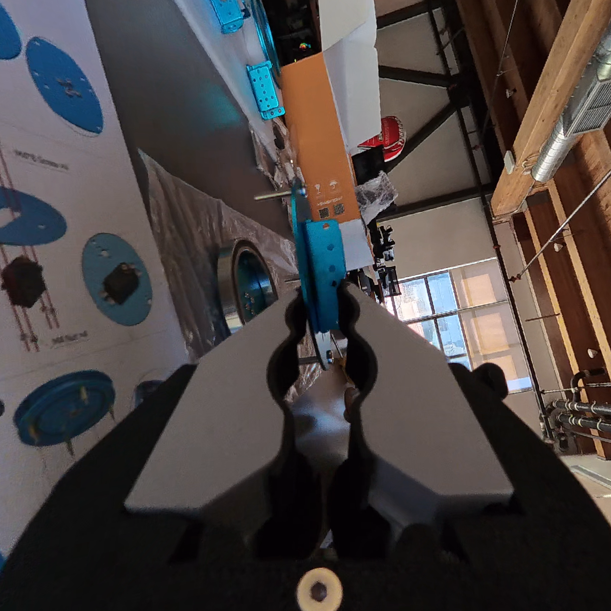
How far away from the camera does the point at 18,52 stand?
5.90 inches

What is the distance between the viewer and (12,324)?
12.0cm

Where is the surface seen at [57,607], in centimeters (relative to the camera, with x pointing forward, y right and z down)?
(5.2, -3.3, 4.1)

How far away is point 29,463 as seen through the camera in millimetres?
113

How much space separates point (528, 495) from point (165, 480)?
0.205ft

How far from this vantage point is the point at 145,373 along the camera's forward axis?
6.73 inches

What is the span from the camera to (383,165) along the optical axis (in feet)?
8.347

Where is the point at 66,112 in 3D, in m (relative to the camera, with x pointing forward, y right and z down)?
(0.167, -0.095, -0.077)

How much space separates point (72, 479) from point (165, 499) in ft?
0.059

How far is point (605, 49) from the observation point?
288.5 centimetres

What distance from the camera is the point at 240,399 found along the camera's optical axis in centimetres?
8.4

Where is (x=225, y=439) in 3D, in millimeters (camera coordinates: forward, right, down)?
(75, -15, 26)

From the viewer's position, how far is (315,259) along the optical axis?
14.0cm

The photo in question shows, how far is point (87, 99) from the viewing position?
0.593ft
